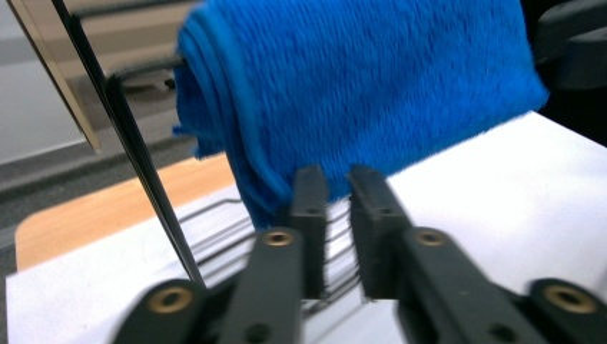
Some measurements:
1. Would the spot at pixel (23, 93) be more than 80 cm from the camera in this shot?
Yes.
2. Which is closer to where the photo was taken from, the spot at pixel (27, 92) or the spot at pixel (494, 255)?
The spot at pixel (494, 255).
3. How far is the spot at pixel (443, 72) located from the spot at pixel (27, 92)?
136.2 cm.
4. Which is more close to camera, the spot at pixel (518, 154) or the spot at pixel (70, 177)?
The spot at pixel (518, 154).
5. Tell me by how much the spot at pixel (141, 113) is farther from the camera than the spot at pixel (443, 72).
138.4 cm.
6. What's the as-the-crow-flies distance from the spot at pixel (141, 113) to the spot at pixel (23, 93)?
50.8 cm.
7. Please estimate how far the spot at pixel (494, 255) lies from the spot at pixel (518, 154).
22.4 cm.
